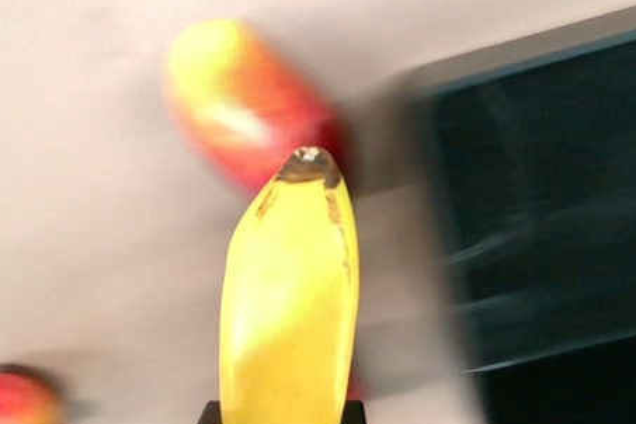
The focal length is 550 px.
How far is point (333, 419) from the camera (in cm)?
14.3
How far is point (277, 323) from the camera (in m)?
0.14
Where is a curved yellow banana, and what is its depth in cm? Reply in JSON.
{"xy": [291, 280], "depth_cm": 13.3}
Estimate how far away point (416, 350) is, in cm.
38.5
